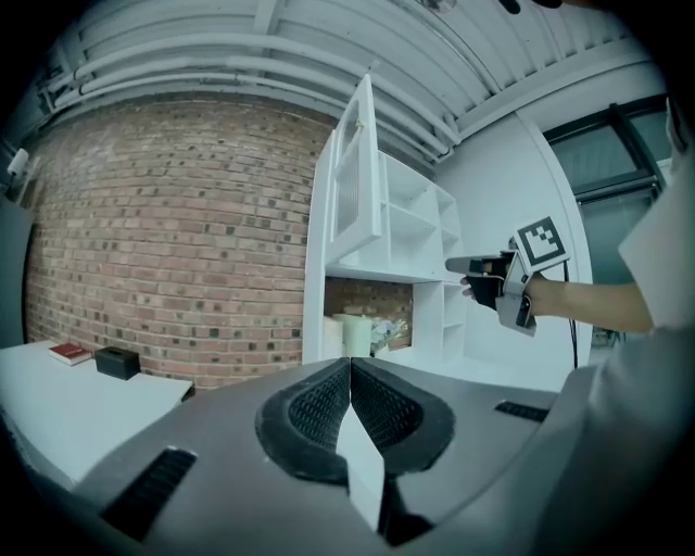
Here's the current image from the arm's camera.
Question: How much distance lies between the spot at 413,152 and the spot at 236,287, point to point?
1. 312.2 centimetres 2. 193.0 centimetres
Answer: 2

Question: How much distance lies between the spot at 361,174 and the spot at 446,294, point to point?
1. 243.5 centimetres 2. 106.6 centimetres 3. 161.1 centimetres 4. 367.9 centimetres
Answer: 2

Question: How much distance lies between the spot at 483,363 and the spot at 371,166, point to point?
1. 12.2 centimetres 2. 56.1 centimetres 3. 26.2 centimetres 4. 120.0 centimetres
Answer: 4

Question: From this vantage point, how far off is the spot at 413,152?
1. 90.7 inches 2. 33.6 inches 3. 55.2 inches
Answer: 3

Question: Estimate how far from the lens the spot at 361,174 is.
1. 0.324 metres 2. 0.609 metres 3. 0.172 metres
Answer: 1

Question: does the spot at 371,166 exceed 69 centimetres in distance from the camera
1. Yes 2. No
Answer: 2

